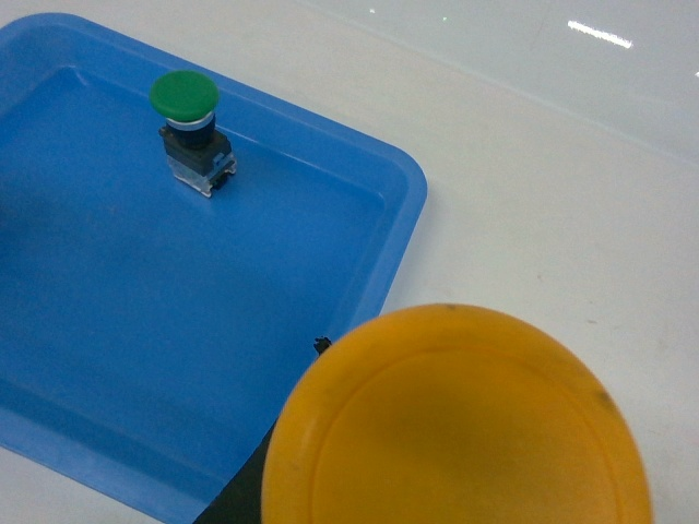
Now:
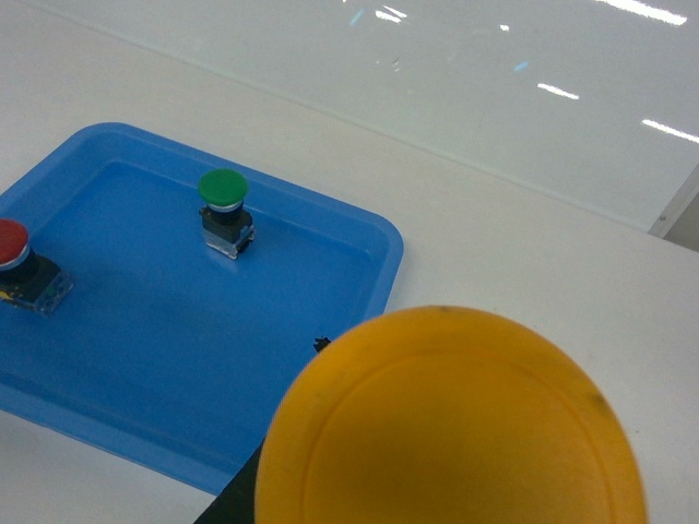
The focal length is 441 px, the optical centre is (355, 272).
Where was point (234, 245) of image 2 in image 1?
[206, 177]
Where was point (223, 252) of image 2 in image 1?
[194, 188]
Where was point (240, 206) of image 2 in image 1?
[211, 125]
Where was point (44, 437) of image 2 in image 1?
out of view
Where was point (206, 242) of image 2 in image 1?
[174, 174]
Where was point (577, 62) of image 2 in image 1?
out of view
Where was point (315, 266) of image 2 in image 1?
[312, 210]
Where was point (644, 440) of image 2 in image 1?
out of view
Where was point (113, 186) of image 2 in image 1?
[61, 98]
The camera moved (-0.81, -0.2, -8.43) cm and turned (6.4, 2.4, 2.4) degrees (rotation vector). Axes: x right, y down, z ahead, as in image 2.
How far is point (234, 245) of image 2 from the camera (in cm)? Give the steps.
Match in image 1: (206, 177)
Lens distortion: small
With the camera's turn undone = (206, 177) rotated by (-6.4, -2.4, -2.4) degrees = (185, 233)
Shift in x = 185 − 234 = -49 px
Pixels from centre = 185 − 355 = -170 px
Depth = (focal length × move right − pixels from centre × move ahead) / shift = (441 × (-0.81) − (-170) × (-8.43)) / (-49) = (-357.21 − 1433.1) / (-49) = -1790.31 / (-49) = 36.5 cm
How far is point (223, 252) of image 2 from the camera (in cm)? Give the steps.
Match in image 1: (194, 188)
Lens distortion: small
With the camera's turn undone = (194, 188) rotated by (-6.4, -2.4, -2.4) degrees = (173, 244)
Shift in x = 173 − 223 = -50 px
Pixels from centre = 173 − 355 = -182 px
Depth = (focal length × move right − pixels from centre × move ahead) / shift = (441 × (-0.81) − (-182) × (-8.43)) / (-50) = (-357.21 − 1534.26) / (-50) = -1891.47 / (-50) = 37.8 cm
